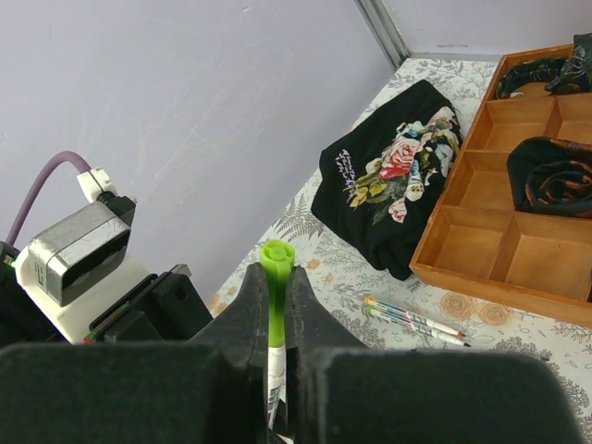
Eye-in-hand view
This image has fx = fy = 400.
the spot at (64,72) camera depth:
539 millimeters.
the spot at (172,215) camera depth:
694 millimeters.
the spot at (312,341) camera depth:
78 millimeters.
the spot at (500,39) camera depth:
629 millimeters.
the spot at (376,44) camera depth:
806 millimeters.
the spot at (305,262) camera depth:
651 millimeters.
